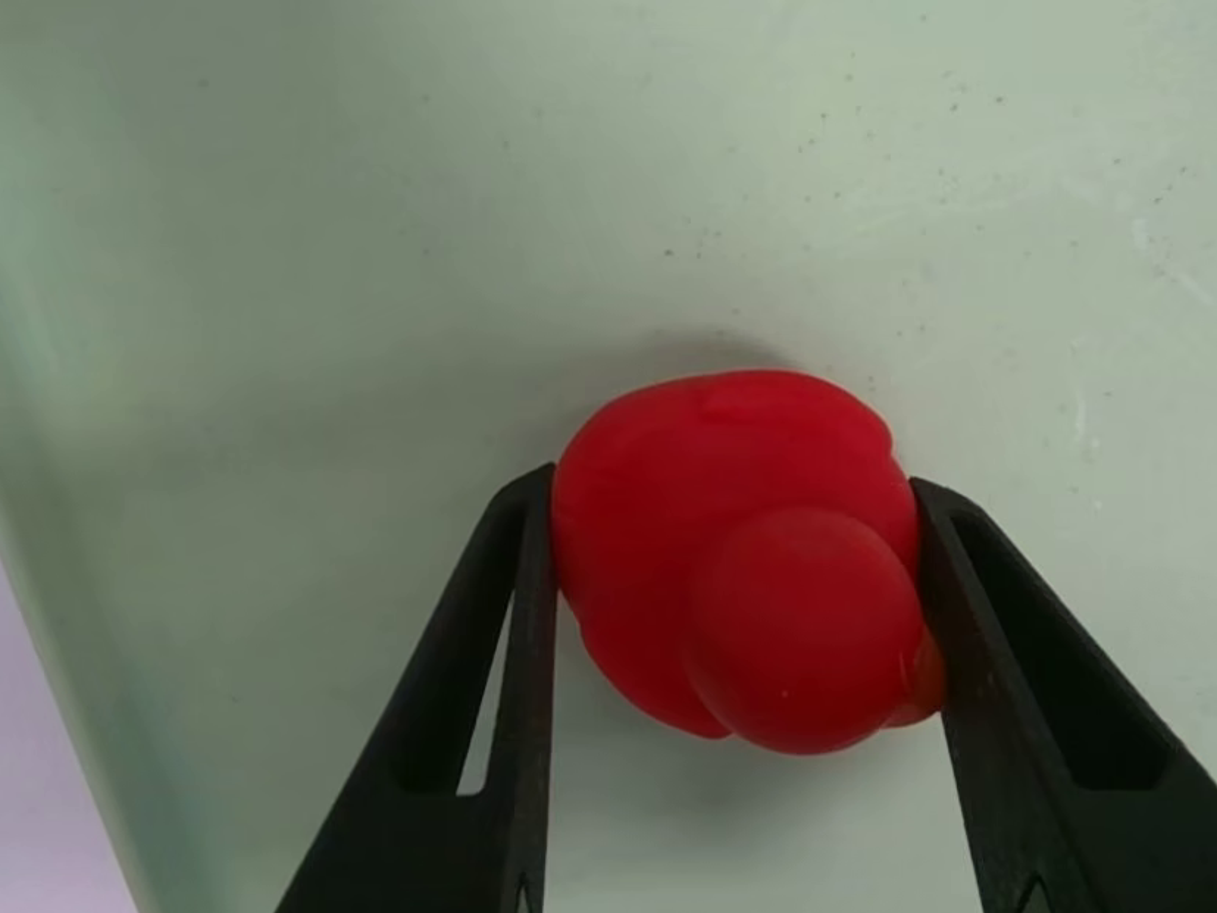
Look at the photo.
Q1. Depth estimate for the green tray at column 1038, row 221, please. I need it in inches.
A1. approx. 4.8 in

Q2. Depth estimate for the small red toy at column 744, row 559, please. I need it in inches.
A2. approx. 4.2 in

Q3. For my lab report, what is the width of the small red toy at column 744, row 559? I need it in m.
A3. approx. 0.045 m

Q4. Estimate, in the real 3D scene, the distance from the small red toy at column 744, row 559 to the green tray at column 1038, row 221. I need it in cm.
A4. approx. 6.0 cm

